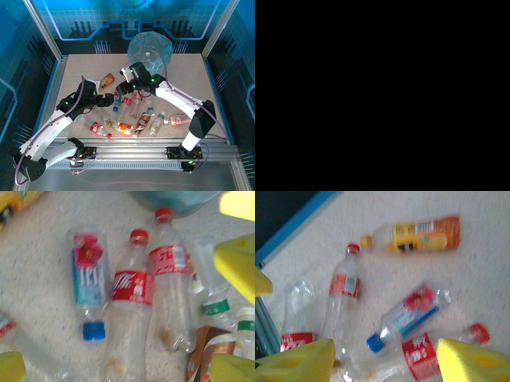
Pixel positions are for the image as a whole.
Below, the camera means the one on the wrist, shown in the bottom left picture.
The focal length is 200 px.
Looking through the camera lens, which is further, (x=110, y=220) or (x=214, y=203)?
(x=214, y=203)

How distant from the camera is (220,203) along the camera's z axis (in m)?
0.157

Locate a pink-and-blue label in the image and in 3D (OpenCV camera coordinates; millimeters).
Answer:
(87, 287), at (-52, 1, 262)

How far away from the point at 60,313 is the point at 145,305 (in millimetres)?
123

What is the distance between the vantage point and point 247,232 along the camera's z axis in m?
0.505

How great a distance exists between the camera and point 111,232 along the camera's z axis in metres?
0.359

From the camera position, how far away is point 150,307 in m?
0.290

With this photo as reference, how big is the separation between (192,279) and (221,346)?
4.64 inches

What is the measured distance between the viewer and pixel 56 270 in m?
0.303

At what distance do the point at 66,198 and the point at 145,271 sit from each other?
0.620 ft

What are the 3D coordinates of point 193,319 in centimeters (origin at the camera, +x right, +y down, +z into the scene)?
(12.0, 6.0, 37.7)

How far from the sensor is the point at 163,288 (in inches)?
12.58

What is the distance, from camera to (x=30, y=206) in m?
0.313

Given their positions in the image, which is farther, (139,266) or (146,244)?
(146,244)

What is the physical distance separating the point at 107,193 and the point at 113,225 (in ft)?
0.221

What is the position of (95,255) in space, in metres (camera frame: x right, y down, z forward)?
(-0.044, -0.042, 0.274)

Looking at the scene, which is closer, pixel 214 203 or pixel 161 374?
pixel 161 374

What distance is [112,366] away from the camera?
0.271 m
